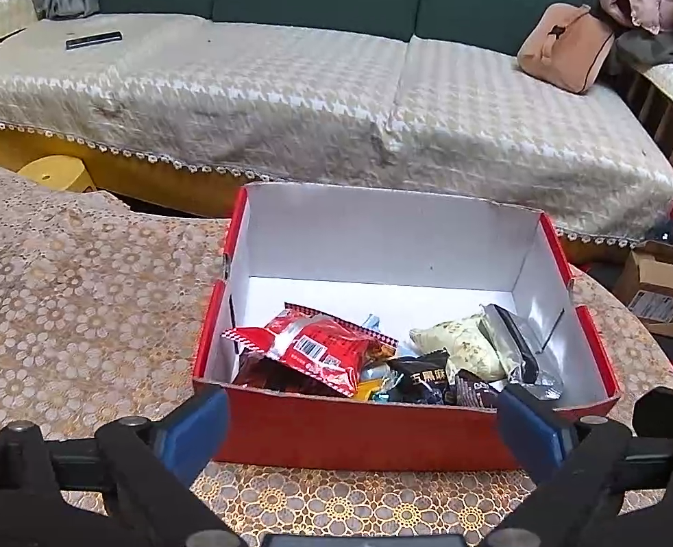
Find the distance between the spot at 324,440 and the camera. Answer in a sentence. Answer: The image puts the spot at 324,440 at a depth of 32.1 centimeters.
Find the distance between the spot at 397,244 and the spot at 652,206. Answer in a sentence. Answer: As the crow flies, the spot at 397,244 to the spot at 652,206 is 77.7 centimeters.
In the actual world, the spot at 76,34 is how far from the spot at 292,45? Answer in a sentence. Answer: Going straight from the spot at 76,34 to the spot at 292,45 covers 66.4 centimeters.
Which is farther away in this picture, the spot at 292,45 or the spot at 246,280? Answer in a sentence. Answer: For the spot at 292,45 versus the spot at 246,280, the deeper object is the spot at 292,45.
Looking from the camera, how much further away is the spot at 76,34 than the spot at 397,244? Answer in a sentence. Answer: The depth of the spot at 76,34 exceeds that of the spot at 397,244 by 77.3 centimeters.
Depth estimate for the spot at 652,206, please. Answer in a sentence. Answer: The spot at 652,206 has a depth from the camera of 93.8 centimeters.
